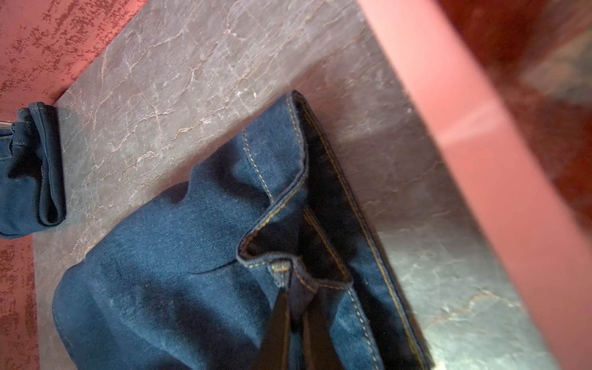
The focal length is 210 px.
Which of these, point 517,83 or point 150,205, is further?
point 150,205

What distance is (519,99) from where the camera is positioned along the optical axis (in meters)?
0.090

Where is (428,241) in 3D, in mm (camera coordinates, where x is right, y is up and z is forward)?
(73, -31, 111)

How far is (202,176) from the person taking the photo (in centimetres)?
14.9

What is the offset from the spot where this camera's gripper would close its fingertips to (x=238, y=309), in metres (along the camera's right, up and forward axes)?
(-0.034, -0.031, 0.044)

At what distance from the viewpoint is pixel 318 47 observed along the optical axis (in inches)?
5.53

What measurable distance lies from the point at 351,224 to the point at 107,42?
0.441m

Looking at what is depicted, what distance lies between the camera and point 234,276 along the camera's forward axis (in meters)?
0.139

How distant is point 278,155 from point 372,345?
10.9 centimetres

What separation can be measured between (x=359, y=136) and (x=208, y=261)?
0.128 m

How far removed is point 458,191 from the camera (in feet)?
0.346

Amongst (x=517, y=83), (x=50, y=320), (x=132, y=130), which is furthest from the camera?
(x=50, y=320)

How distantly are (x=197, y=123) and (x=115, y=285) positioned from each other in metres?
0.147

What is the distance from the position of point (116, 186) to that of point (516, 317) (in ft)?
1.292

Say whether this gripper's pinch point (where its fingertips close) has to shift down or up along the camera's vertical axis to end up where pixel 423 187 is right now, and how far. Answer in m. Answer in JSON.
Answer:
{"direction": "up", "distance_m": 0.046}

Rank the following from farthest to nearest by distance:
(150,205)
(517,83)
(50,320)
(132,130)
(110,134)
1. (50,320)
2. (110,134)
3. (132,130)
4. (150,205)
5. (517,83)

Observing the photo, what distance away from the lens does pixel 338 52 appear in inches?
5.27

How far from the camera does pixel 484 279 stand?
10.1 cm

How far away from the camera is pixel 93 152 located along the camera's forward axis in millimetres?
318

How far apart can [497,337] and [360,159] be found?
0.103 m

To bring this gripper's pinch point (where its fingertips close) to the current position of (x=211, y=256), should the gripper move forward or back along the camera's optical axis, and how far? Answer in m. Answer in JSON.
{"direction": "forward", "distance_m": 0.049}

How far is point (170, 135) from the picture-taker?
22.2 centimetres

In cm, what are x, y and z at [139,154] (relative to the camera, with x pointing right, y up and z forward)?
(-18.5, 2.8, 25.3)

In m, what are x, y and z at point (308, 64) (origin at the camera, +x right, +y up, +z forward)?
(0.011, 0.074, 0.144)

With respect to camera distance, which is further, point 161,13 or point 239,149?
point 161,13

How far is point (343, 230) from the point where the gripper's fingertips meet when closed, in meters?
0.049

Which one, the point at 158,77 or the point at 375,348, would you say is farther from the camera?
the point at 158,77
